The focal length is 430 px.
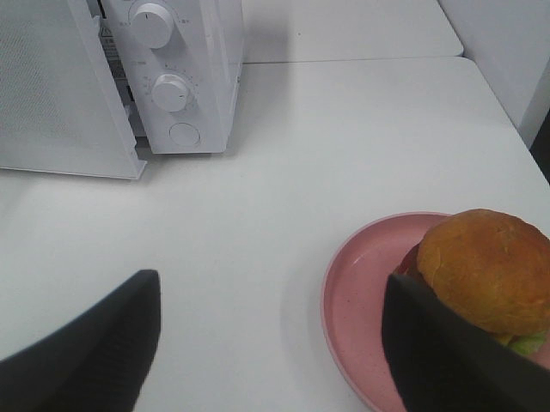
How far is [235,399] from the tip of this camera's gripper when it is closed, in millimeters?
250

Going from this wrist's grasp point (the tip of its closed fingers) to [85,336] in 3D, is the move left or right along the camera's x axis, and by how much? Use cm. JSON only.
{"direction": "left", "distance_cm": 3.4}

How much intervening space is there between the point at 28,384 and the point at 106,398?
19mm

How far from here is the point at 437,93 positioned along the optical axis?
0.602m

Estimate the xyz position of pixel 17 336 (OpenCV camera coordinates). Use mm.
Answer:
(-227, 128, 381)

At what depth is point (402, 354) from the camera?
0.111 metres

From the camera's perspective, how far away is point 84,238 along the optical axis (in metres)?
0.455

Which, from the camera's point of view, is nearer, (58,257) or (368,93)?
(58,257)

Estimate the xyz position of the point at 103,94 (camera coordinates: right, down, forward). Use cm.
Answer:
(-16.4, -9.2, 41.2)

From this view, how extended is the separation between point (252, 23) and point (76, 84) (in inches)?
18.14

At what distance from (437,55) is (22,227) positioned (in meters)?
0.616

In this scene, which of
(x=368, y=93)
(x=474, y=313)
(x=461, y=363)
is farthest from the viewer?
(x=368, y=93)

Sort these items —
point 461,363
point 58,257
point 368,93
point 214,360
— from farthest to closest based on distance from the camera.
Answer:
point 368,93 > point 58,257 > point 214,360 > point 461,363

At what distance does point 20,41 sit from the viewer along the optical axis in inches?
15.07

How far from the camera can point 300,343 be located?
0.359 m

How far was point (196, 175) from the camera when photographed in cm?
51.3

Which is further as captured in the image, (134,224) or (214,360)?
(134,224)

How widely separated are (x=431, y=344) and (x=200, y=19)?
0.381 meters

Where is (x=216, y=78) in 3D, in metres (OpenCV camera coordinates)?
(-0.064, -0.122, 0.468)

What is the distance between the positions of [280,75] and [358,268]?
372 millimetres

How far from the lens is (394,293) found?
0.118m

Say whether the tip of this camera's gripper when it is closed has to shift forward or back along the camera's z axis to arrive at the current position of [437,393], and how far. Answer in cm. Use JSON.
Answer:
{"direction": "back", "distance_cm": 2.6}

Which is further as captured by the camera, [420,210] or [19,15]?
[420,210]

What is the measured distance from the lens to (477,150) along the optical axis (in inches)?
20.20

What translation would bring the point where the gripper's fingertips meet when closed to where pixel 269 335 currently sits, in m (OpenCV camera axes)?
(-0.006, 0.091, 0.245)

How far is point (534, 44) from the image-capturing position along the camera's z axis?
0.509 m

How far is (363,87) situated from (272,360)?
418mm
